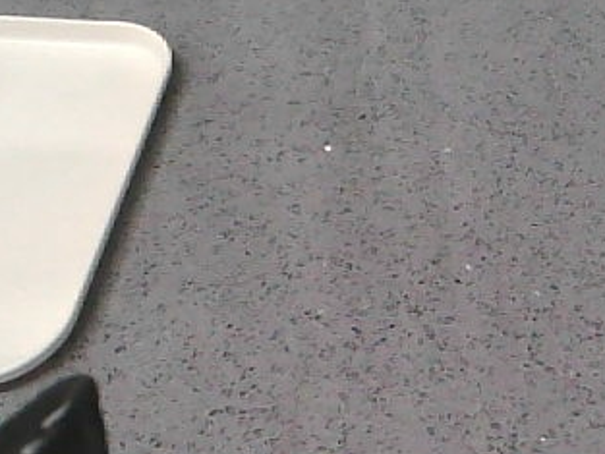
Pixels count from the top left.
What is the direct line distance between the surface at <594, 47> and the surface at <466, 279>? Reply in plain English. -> The real-world distance between the surface at <594, 47> and the surface at <466, 279> is approximately 0.177 meters.
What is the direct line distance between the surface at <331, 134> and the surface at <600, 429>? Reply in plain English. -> The real-world distance between the surface at <331, 134> and the surface at <600, 429> is approximately 0.195 meters.
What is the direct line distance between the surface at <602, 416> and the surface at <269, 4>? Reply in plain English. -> The real-world distance between the surface at <602, 416> and the surface at <269, 4> is approximately 0.304 meters.
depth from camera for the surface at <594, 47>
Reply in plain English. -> Along the camera's viewing axis, the surface at <594, 47> is 0.500 meters out.
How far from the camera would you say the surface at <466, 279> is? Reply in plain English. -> The surface at <466, 279> sits 0.405 meters from the camera.
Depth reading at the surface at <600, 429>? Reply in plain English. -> The distance from the camera to the surface at <600, 429> is 0.354 meters.
